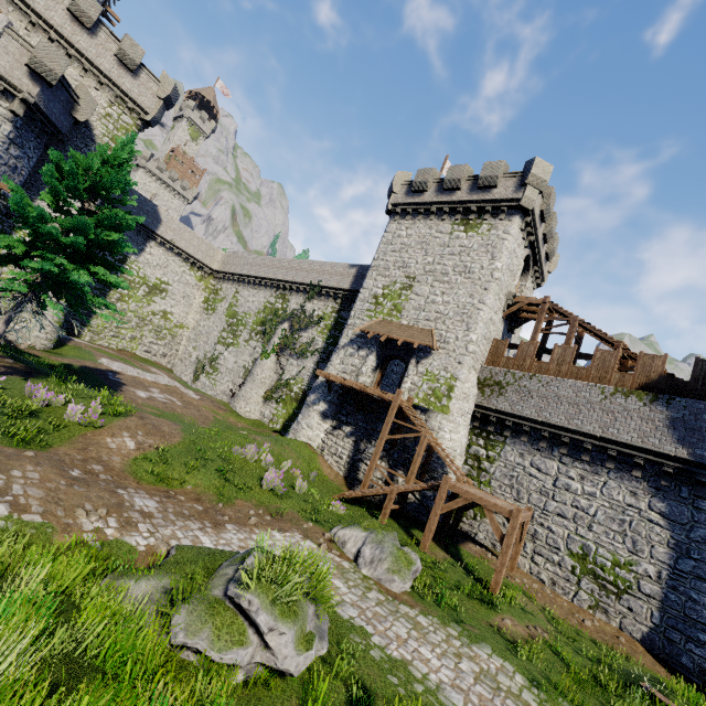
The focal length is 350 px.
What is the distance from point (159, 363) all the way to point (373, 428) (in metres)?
29.4

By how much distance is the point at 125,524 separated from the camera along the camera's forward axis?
27.8 feet

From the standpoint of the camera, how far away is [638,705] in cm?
980

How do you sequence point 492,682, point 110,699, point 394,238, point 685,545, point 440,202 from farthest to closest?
1. point 394,238
2. point 440,202
3. point 685,545
4. point 492,682
5. point 110,699

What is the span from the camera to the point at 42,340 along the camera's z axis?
978 inches

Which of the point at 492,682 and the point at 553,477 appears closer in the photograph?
the point at 492,682

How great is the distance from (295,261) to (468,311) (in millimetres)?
20606

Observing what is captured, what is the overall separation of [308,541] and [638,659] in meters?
13.0

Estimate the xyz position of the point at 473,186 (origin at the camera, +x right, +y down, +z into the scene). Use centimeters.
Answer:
(834, -1146, 2436)

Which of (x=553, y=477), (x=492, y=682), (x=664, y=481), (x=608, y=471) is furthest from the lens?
(x=553, y=477)

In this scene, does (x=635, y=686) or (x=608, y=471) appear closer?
(x=635, y=686)

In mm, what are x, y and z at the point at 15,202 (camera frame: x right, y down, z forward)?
(-11643, -5202, 12195)

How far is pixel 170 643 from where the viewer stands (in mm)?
5484

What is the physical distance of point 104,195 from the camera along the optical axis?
591 inches

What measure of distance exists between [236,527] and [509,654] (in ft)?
27.8

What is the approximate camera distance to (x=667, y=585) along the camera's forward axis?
45.5ft

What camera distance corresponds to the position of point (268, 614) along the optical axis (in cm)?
583

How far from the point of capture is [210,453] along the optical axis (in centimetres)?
1512

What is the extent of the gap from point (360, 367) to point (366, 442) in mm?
5157

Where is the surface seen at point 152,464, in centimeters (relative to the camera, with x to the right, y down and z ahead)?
(-697, 390, 1229)

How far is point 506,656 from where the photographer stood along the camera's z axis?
9438 millimetres

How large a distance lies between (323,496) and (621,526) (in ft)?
44.2
